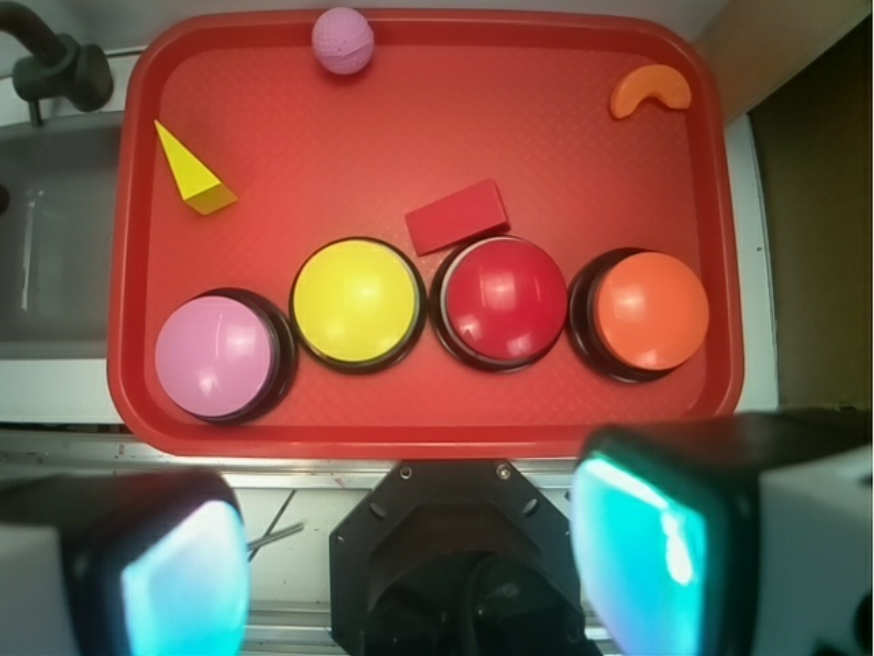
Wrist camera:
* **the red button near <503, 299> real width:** 3.1 inches
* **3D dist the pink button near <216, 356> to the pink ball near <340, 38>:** 8.2 inches
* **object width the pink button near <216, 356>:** 2.7 inches
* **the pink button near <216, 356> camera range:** 10.0 inches
